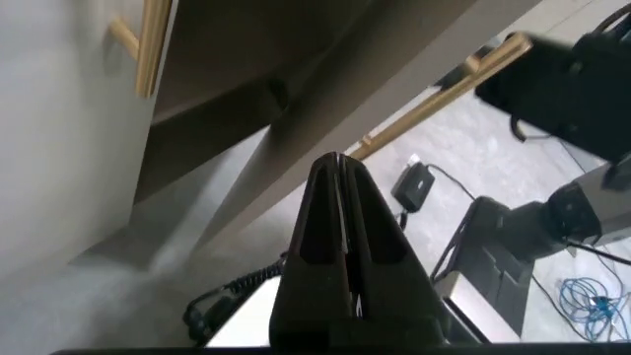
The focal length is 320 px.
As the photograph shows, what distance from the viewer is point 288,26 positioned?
507mm

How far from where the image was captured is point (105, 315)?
0.57 meters

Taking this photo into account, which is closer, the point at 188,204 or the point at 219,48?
the point at 219,48

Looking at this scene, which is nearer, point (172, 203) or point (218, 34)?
point (218, 34)

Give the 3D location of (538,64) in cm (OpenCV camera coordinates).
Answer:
(17.2, -9.1, 24.5)

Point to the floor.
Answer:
(492,168)

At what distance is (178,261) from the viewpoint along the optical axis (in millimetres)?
669

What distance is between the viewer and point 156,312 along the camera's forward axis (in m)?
0.61

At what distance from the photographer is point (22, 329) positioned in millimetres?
499

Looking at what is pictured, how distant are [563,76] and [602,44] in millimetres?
27

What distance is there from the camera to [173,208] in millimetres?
703

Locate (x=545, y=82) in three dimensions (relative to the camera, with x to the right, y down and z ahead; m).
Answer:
(0.178, -0.078, 0.246)

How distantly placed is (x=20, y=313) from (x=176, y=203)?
0.31m

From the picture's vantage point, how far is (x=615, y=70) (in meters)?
0.22

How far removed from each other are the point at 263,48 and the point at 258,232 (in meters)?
0.47

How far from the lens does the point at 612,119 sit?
9.04 inches

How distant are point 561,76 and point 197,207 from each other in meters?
0.69
